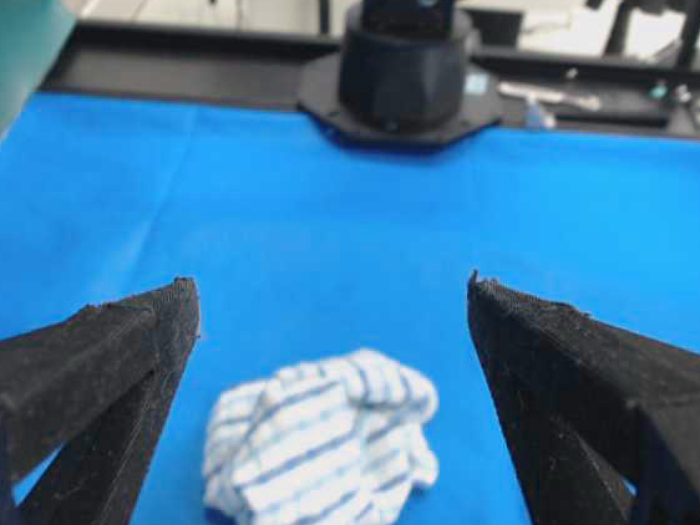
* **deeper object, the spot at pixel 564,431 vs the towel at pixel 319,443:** towel at pixel 319,443
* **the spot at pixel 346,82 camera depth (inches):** 31
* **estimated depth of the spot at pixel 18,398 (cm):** 9
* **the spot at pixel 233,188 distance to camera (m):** 0.68
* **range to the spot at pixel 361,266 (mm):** 608
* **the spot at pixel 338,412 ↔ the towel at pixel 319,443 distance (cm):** 2
